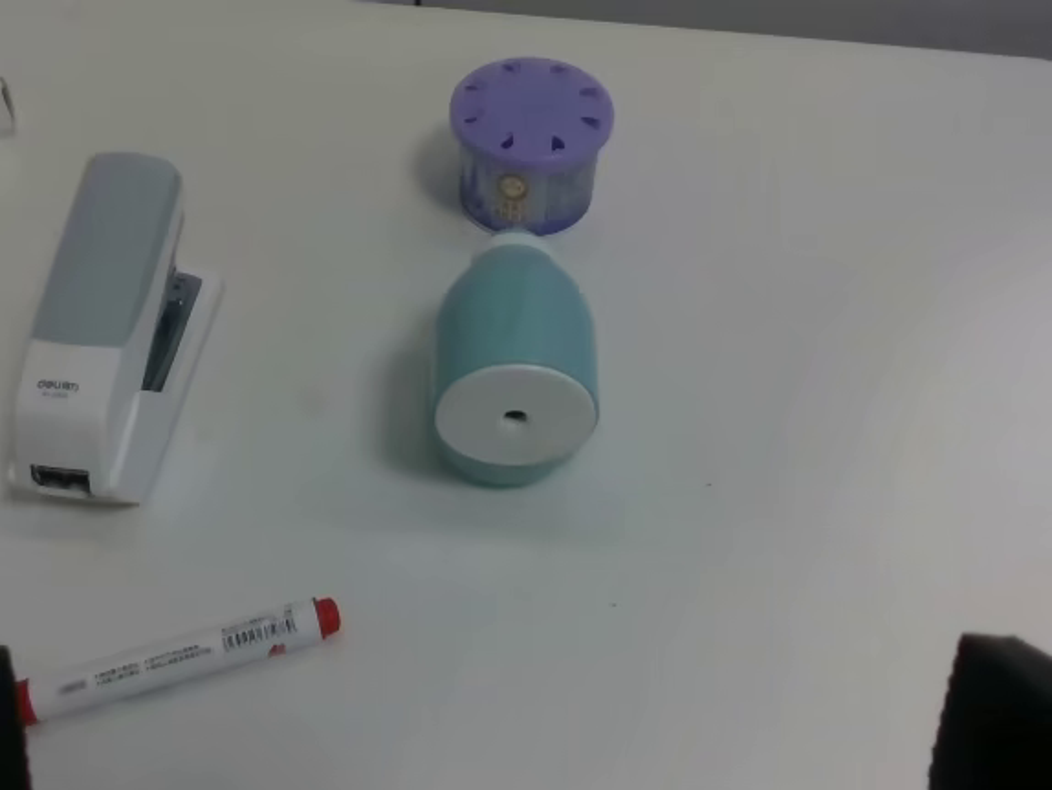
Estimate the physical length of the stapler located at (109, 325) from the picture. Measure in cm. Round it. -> 14 cm
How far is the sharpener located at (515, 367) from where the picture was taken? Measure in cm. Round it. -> 38 cm
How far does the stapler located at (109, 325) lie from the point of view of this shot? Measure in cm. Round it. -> 42 cm
